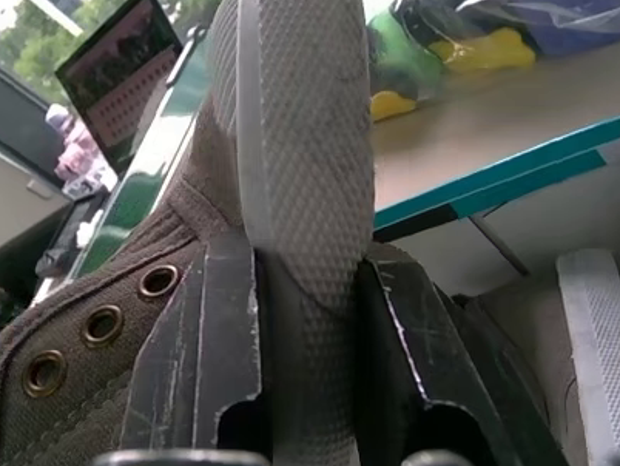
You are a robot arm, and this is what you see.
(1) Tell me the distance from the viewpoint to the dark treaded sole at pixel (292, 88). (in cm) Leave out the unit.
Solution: 8.5
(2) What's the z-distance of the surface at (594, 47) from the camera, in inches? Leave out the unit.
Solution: 14.3
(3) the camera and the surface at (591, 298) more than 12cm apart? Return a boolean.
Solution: true
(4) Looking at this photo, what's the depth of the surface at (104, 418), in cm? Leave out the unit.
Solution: 9.7
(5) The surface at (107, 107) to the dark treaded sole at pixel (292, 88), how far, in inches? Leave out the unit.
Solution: 35.8
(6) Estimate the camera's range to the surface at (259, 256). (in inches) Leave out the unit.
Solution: 3.2
